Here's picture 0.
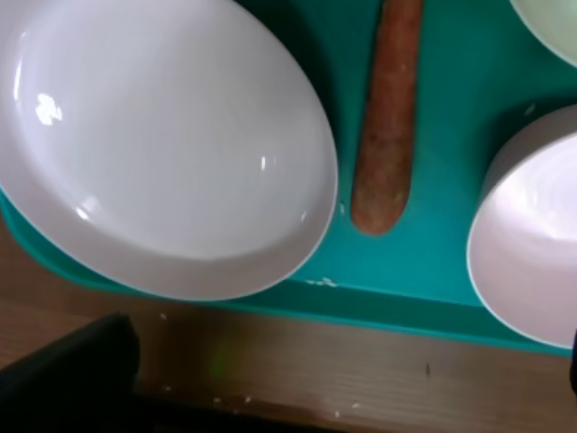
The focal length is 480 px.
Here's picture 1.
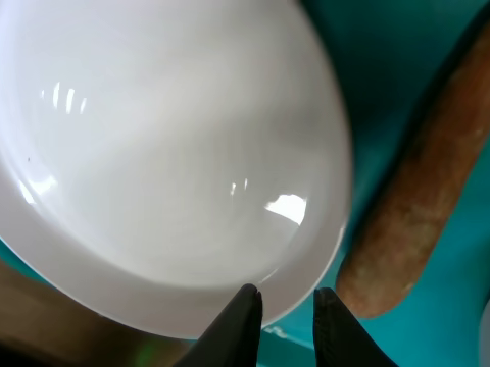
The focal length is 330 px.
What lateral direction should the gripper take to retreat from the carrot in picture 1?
Left
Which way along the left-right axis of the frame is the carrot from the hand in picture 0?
Right
